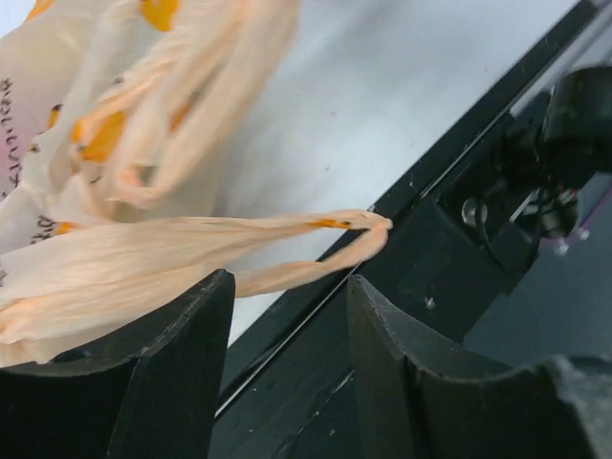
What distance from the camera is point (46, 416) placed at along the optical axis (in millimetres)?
48

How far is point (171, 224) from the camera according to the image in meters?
0.195

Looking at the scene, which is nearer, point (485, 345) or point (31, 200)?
point (31, 200)

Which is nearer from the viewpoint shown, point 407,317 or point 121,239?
point 407,317

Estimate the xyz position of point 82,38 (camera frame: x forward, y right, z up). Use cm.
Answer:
(26.6, -14.5, 12.4)

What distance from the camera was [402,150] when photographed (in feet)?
1.412

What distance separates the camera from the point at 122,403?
0.201 feet

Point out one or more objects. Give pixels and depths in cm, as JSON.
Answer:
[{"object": "black rail", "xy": [435, 249], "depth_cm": 42.4}]

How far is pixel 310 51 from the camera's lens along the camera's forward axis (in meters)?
0.418

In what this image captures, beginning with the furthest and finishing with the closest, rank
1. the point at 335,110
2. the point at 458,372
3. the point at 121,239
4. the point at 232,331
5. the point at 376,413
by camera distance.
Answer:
1. the point at 335,110
2. the point at 232,331
3. the point at 121,239
4. the point at 376,413
5. the point at 458,372

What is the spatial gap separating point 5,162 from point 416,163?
0.356 meters

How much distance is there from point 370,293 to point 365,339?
1.9cm

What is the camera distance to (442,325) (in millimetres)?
414

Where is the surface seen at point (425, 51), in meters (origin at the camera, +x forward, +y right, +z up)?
(0.452, 0.130, 0.194)

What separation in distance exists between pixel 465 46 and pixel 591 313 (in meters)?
0.331

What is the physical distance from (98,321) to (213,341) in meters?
0.097

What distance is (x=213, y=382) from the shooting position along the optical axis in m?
0.122

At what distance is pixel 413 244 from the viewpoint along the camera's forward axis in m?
0.420
